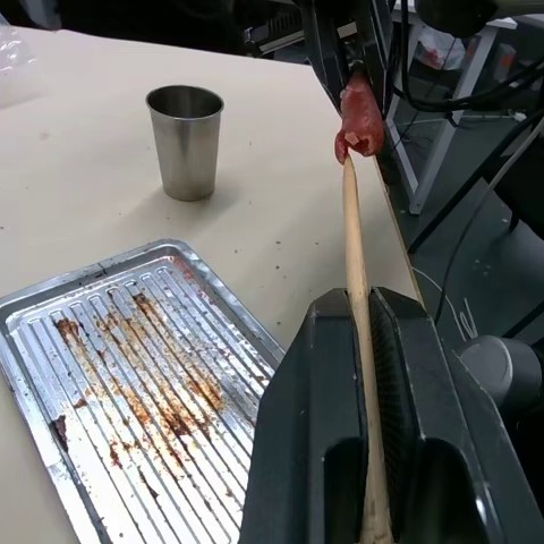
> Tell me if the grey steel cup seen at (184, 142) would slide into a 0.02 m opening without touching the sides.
no
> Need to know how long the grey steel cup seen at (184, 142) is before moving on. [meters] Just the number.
0.101
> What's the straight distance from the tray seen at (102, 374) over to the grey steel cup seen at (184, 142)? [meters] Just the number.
0.193
